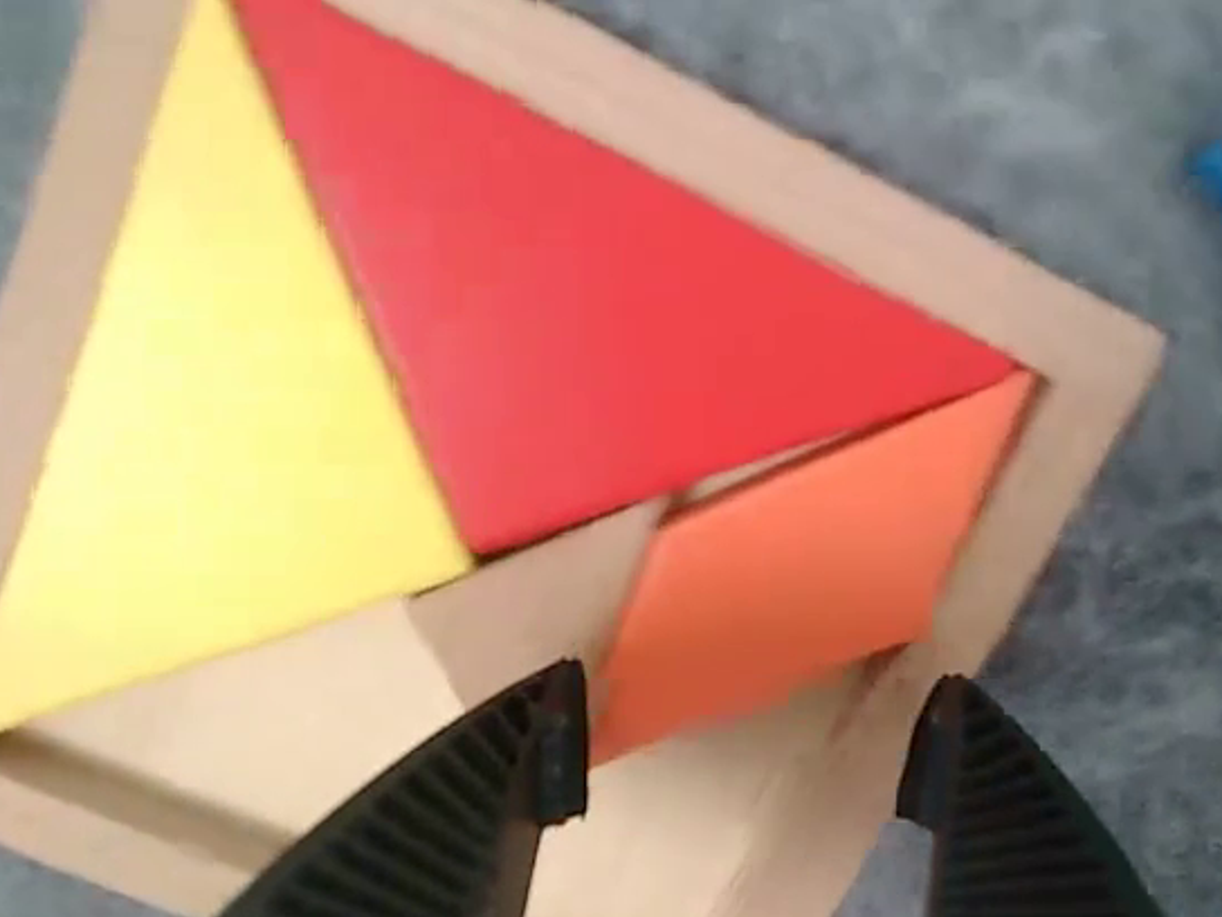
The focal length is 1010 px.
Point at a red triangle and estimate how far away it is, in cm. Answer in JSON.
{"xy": [603, 342], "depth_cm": 11.6}
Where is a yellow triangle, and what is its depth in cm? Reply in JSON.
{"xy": [236, 491], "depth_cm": 11.9}
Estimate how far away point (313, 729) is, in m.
0.134
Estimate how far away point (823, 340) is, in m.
0.117
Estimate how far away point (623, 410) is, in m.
0.118
